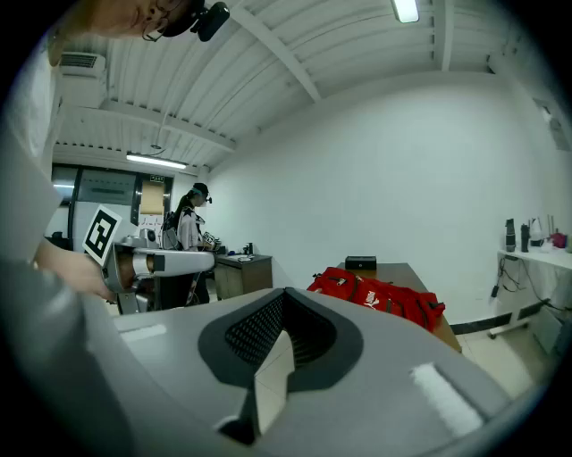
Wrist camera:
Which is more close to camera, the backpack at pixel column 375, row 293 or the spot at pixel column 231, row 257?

The backpack at pixel column 375, row 293.

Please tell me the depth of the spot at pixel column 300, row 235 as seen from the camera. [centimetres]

152.7 centimetres.

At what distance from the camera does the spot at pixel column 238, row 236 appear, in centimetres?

225.3 centimetres.

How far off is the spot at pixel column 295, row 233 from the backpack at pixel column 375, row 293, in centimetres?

118.3 centimetres.

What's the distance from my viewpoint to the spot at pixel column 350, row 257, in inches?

42.7 inches.

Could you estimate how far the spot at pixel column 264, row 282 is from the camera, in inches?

66.1 inches.

